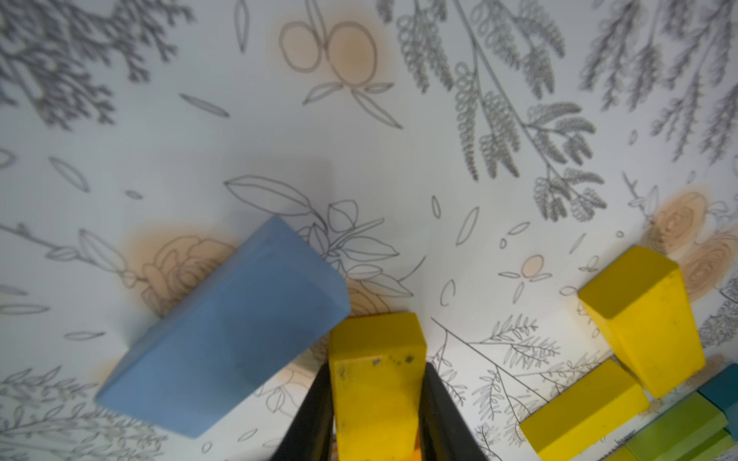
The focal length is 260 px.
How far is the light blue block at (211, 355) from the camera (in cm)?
6.6
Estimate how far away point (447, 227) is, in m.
0.081
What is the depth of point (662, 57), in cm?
7.3
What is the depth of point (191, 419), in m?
0.072
